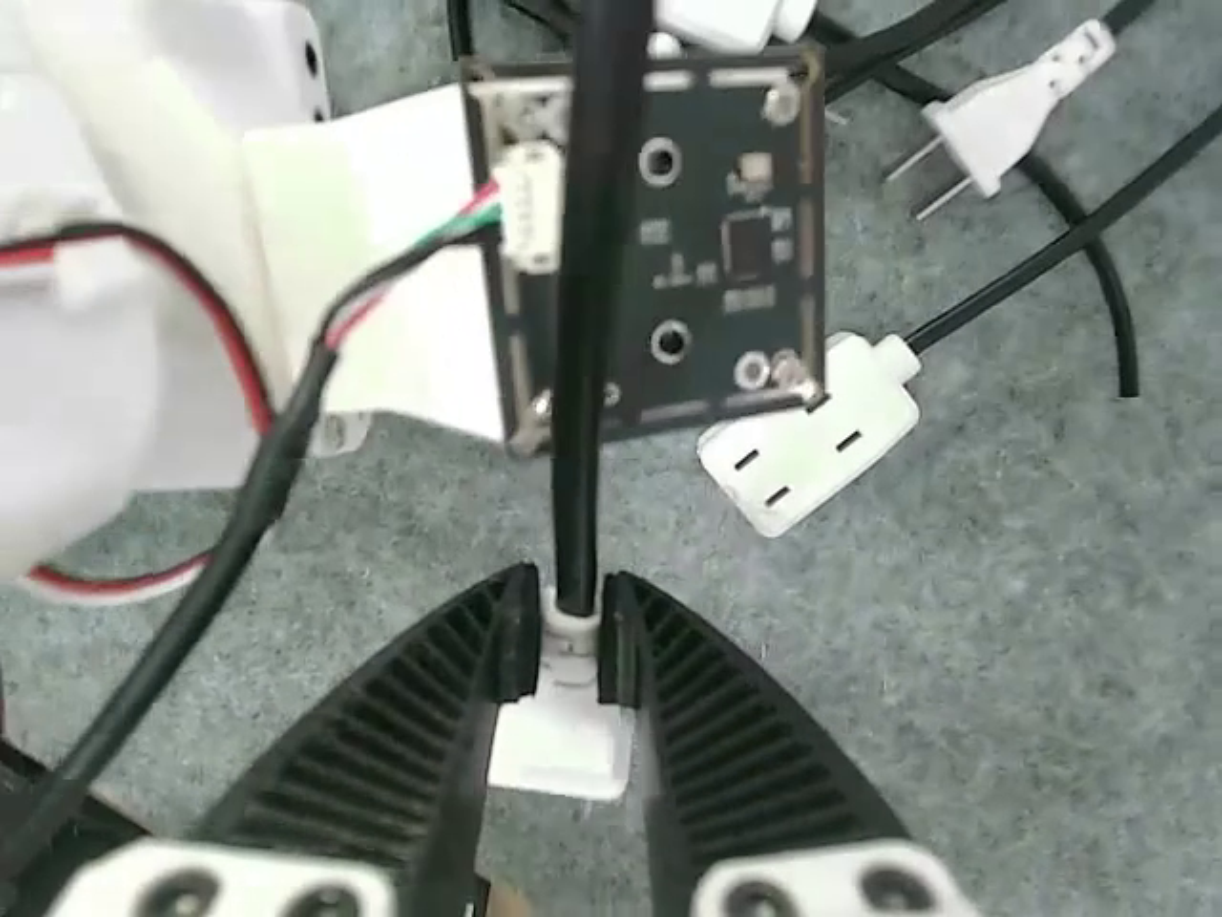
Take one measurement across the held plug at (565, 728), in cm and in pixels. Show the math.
True span ≈ 2.8 cm
Edge pixels: (556, 794), (582, 620)
Span in pixels = √((582 - 556)² + (794 - 620)²) = 176 px
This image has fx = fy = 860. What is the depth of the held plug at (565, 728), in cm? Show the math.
Distance from the camera = focal length · true span / span in pixels = 860 · 2.8 / 176 = 13.7 cm
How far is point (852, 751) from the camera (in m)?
0.258
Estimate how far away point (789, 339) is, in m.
0.096
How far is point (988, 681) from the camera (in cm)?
25.2
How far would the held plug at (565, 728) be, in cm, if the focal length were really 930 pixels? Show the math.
Distance from the camera = focal length · true span / span in pixels = 930 · 2.8 / 176 = 14.8 cm
